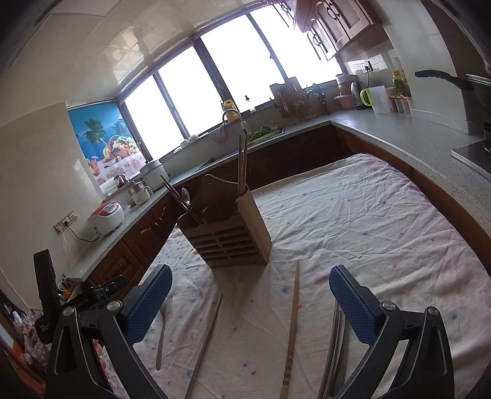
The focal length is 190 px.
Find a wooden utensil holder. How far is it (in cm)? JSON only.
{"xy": [239, 240], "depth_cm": 33.8}
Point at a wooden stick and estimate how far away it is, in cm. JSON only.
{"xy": [290, 342], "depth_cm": 19.7}
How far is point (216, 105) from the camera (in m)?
1.86
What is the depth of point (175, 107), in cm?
193.0
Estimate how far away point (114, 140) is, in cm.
175.8
